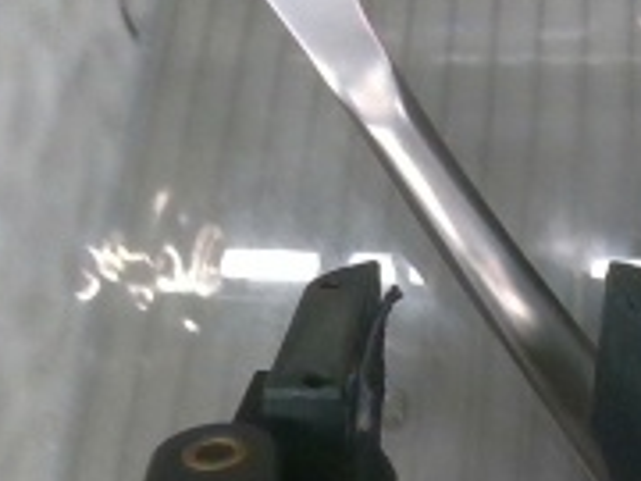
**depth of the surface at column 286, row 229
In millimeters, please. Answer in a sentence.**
The camera sees the surface at column 286, row 229 at a depth of 174mm.

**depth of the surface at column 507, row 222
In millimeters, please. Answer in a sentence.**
The camera sees the surface at column 507, row 222 at a depth of 161mm.

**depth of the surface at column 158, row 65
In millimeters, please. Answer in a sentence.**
The camera sees the surface at column 158, row 65 at a depth of 199mm.

